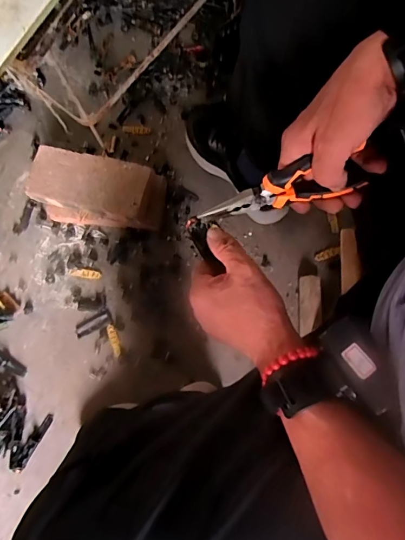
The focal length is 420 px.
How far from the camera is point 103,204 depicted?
72.3cm

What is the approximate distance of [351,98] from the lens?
29.8 cm

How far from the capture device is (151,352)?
0.75m

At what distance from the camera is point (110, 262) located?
2.599 ft

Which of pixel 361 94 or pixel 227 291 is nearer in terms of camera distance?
pixel 361 94

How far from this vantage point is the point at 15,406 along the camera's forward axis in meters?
0.74

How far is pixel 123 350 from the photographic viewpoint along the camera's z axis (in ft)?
2.48

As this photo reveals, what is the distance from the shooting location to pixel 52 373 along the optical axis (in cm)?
76.3

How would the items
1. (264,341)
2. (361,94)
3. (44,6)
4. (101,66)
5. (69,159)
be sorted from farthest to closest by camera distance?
(101,66) > (69,159) > (44,6) > (264,341) > (361,94)

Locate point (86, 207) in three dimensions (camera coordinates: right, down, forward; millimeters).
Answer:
(-203, -110, 732)

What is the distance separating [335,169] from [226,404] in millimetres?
234

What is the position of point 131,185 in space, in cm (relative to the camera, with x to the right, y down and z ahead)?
(-12.5, -14.8, 72.9)

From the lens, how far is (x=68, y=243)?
2.632 feet

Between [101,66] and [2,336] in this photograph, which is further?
[101,66]

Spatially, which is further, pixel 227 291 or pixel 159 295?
pixel 159 295

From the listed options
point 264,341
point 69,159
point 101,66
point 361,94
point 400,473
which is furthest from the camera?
point 101,66

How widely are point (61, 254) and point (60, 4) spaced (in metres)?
0.47

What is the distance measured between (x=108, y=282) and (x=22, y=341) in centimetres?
19.0

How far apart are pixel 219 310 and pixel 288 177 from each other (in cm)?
12.9

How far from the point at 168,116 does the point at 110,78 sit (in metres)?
0.14

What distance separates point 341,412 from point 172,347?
0.48m

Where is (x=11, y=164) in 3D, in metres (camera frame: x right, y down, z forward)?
(-0.384, -0.213, 0.838)

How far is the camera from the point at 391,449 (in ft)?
0.92
